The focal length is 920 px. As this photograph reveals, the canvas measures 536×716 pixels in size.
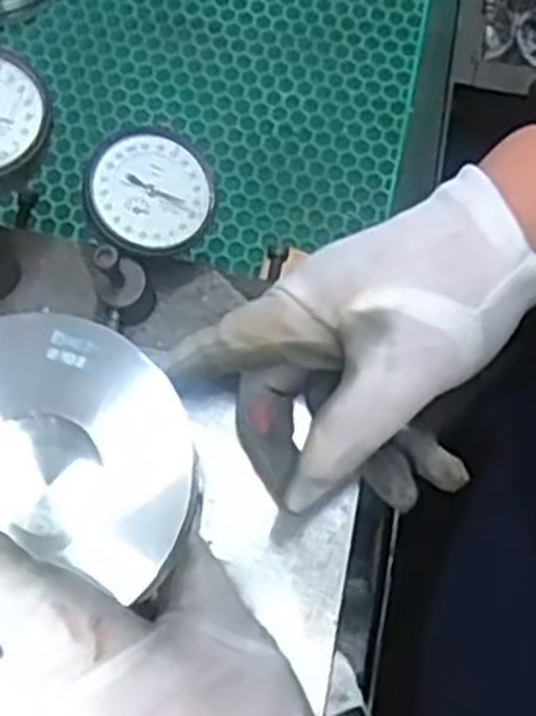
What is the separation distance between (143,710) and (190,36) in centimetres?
45.9

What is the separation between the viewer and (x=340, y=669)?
47.3 cm

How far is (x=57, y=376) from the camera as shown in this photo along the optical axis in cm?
28.8

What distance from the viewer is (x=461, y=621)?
312 mm

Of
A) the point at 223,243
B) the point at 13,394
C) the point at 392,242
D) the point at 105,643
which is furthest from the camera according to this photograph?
the point at 223,243

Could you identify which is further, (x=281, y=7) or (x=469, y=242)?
(x=281, y=7)

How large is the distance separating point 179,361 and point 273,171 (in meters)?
0.249

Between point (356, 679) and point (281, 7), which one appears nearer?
point (356, 679)

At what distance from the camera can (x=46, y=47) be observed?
1.911 feet

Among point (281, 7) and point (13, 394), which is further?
point (281, 7)

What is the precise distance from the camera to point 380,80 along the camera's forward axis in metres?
0.590

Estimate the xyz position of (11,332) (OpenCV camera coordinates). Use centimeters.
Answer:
(-8.2, -0.8, 28.9)

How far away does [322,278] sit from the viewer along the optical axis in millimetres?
322

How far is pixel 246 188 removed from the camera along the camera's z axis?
0.558m

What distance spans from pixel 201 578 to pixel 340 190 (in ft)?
1.063

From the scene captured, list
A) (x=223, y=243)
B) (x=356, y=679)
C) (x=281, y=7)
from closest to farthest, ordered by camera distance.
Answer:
(x=356, y=679) → (x=223, y=243) → (x=281, y=7)

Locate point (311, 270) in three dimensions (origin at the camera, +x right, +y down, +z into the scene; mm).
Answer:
(15, -32, 329)

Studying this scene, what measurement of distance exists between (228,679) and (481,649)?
0.079 meters

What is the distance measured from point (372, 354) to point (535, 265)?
0.061 metres

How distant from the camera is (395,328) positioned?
303mm

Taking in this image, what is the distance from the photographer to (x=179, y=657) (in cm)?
26.5

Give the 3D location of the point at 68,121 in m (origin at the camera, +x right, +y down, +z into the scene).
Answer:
(-0.126, -0.150, 0.567)

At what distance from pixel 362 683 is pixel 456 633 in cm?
17.7
